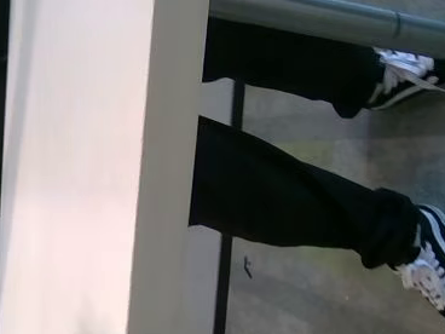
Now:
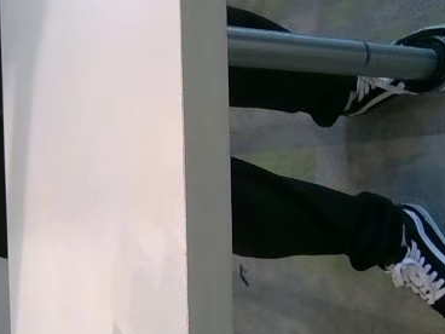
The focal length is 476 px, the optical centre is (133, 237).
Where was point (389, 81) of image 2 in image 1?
[420, 75]
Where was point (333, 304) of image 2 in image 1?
[337, 303]
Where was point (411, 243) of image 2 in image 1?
[426, 245]
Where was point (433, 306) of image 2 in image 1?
[442, 312]
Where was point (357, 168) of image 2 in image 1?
[375, 165]
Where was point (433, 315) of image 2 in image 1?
[440, 321]
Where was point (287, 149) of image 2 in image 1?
[305, 141]
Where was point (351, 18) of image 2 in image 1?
[384, 8]
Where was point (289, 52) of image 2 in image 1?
[312, 13]
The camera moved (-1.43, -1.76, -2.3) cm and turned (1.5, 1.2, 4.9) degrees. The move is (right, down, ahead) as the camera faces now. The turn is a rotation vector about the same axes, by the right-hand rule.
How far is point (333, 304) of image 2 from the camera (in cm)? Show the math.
Match in image 1: (337, 303)
Lens distortion: small
Corrected for the turn = (337, 303) rotated by (-1.5, -1.2, -4.9) degrees = (331, 298)
Disparity in y = 298 - 304 = -6 px, too small to triangulate
Depth by eye ≈ 116.0 cm
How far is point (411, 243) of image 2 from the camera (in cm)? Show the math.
Match in image 1: (426, 245)
Lens distortion: small
Corrected for the turn = (426, 245) rotated by (-1.5, -1.2, -4.9) degrees = (413, 233)
Disparity in y = 233 - 243 = -10 px
Pixels from centre = 233 - 237 = -4 px
Depth = (focal length * move down - pixels from centre * move ahead) / disparity = (476 * (-1.76) - (-4) * (-2.3)) / (-10) = (-837.76 - 9.2) / (-10) = -846.96 / (-10) = 84.7 cm
